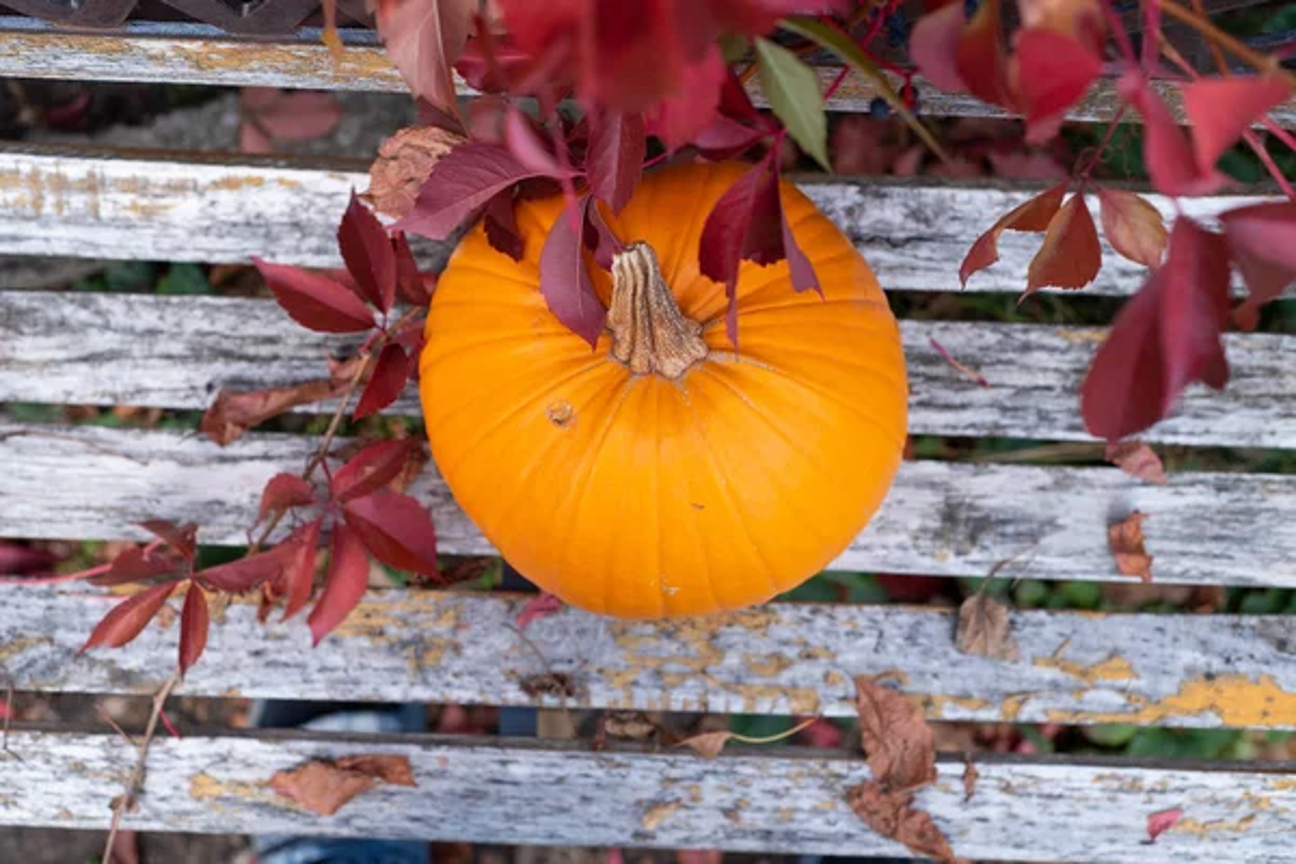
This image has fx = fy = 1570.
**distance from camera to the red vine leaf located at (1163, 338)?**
20.6 inches

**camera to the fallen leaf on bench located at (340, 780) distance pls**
35.1 inches

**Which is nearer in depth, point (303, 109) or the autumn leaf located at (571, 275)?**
the autumn leaf located at (571, 275)

